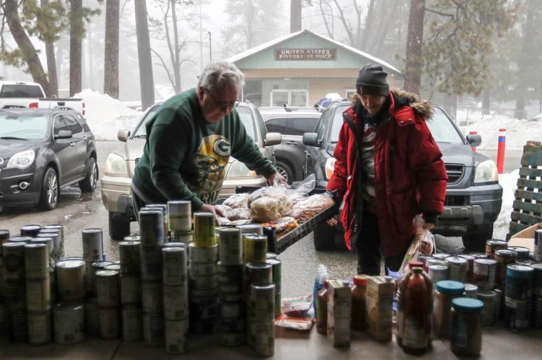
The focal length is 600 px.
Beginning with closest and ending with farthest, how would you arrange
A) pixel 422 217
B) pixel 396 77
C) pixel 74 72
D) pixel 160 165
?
pixel 160 165 < pixel 422 217 < pixel 74 72 < pixel 396 77

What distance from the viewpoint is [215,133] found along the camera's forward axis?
387cm

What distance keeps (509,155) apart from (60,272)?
80.1 feet

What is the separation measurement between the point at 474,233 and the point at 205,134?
4855mm

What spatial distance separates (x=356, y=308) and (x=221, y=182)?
1543 millimetres

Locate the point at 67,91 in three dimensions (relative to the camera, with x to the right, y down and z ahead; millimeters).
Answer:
(-15964, -6905, 47050)

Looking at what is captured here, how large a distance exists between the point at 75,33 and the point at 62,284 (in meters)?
24.3

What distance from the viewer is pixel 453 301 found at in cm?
274

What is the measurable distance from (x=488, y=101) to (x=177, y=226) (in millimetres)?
55966

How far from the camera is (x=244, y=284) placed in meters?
2.77

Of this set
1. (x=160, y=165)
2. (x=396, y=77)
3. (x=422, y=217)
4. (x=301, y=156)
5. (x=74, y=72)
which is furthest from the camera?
(x=396, y=77)

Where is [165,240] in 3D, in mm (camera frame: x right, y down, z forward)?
(-513, 294, 2898)

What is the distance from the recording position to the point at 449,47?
2929 centimetres

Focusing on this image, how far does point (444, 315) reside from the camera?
286cm

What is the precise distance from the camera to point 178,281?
265cm

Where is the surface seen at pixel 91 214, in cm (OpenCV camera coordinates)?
(-318, 62, 1064)

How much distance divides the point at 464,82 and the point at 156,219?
2897 cm

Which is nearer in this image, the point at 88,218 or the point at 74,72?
the point at 88,218

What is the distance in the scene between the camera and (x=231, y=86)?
348 cm

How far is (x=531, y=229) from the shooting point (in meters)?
5.46

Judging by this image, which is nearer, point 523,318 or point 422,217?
point 523,318

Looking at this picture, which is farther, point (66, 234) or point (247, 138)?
point (66, 234)

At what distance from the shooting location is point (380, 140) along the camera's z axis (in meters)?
3.92
